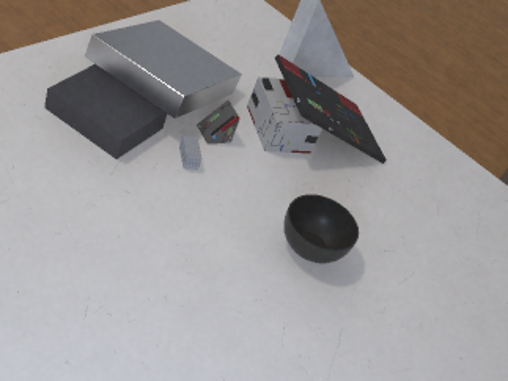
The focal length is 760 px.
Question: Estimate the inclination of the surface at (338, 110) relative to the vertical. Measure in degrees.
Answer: 64

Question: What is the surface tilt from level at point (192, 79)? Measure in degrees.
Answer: 12

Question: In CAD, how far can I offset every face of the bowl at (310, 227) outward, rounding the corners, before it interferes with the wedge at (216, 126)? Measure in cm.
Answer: 16.7

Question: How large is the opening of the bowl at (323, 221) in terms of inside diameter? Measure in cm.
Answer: 9.7

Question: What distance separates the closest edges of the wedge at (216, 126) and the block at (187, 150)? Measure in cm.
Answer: 2.7

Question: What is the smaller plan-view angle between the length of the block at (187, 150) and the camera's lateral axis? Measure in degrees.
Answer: 78

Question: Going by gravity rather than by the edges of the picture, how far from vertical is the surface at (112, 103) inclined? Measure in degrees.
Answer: 90

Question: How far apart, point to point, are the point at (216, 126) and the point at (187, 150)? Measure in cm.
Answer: 8.5

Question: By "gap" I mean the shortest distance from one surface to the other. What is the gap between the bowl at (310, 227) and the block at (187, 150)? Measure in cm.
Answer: 14.6

